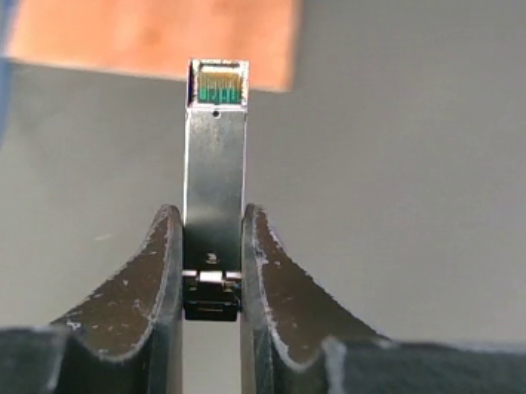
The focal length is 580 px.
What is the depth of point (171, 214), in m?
0.137
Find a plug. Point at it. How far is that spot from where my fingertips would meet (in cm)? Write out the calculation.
Where the fingertips would meet: at (218, 218), depth: about 14.9 cm
Plug: at (214, 157), depth: about 13.1 cm
Forward = object depth - fingertip depth = 13.1 - 14.9 = -1.8 cm
Right of the fingertips: about 0.0 cm
Down from the fingertips: about -1.6 cm
Straight-line distance = sqrt(forward^2 + right^2 + down^2) = sqrt((-1.8)^2 + 0.0^2 + (-1.6)^2) = 2.4 cm
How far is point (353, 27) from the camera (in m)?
0.469
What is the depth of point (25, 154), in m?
0.448
